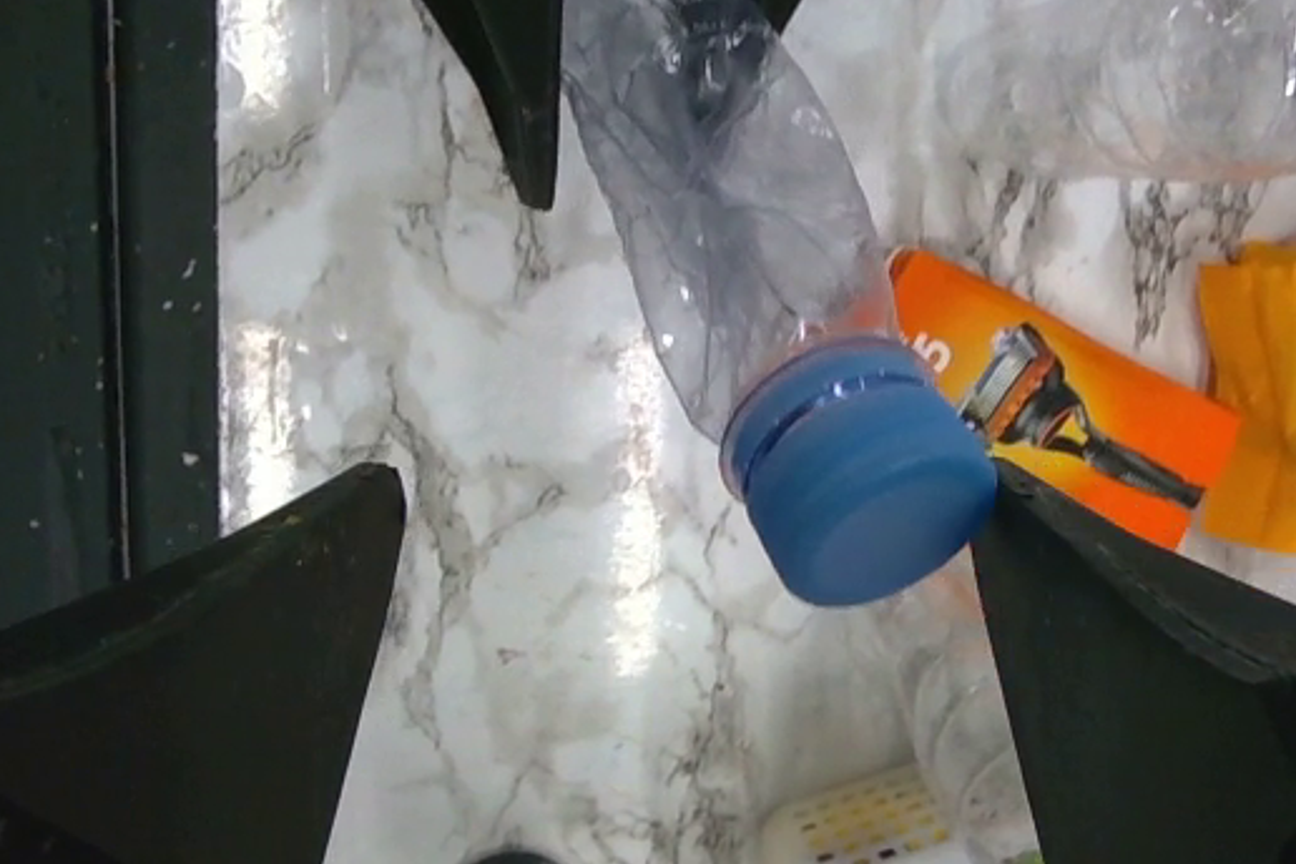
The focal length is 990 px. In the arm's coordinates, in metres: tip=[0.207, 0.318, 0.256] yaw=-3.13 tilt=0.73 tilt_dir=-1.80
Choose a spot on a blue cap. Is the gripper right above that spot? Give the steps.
Blue cap: at (862, 478)
Spot straight below the gripper: (569, 305)
Gap right in the image ≈ 0.016 m
Gap up in the image ≈ 0.009 m (measured in the arm's xy plane; from this camera angle, the point appears below the landing spot)
Image right, in the arm's axes = (cos(yaw), sin(yaw)) = (cos(-3.13), sin(-3.13)) = (-1.000, -0.012)
Image up, in the arm's axes = (-sin(yaw), cos(yaw)) = (0.012, -1.000)
Move = gap right × image right + gap up × image up = 0.016 × (-1.000, -0.012) + 0.009 × (0.012, -1.000) = (-0.016, -0.009) m
Goal = tip + move = (0.207, 0.318) + (-0.016, -0.009) = (0.191, 0.309) m
Length of the move = √((-0.016)² + (-0.009)²) = 0.018 m
Lined up (within 0.02 m)? 0.018 < 0.02, so yes
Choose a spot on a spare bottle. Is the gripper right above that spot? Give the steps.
Spare bottle: at (1166, 56)
Spot straight below the gripper: (569, 305)
Gap right in the image ≈ 0.147 m
Gap up in the image ≈ 0.076 m
Image right, in the arm's axes = (cos(yaw), sin(yaw)) = (cos(-3.13), sin(-3.13)) = (-1.000, -0.012)
Image up, in the arm's axes = (-sin(yaw), cos(yaw)) = (0.012, -1.000)
Move = gap right × image right + gap up × image up = 0.147 × (-1.000, -0.012) + 0.076 × (0.012, -1.000) = (-0.146, -0.078) m
Goal = tip + move = (0.207, 0.318) + (-0.146, -0.078) = (0.061, 0.240) m
Length of the move = √((-0.146)² + (-0.078)²) = 0.166 m
Lined up (within 0.02 m)? 0.166 ≥ 0.02, so no
